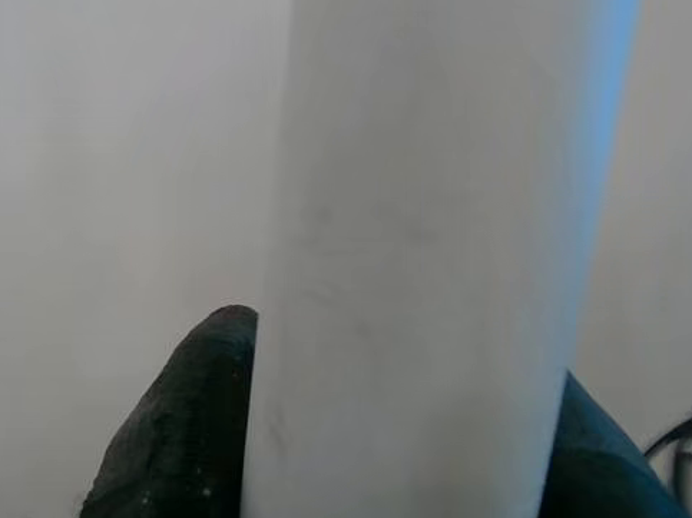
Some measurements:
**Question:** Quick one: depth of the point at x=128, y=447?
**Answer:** 6.2 cm

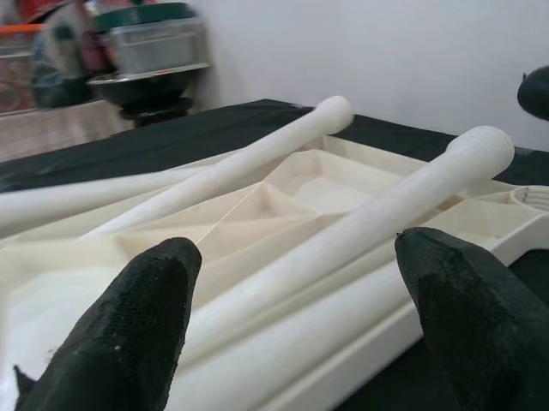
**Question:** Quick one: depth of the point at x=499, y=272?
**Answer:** 7.0 cm

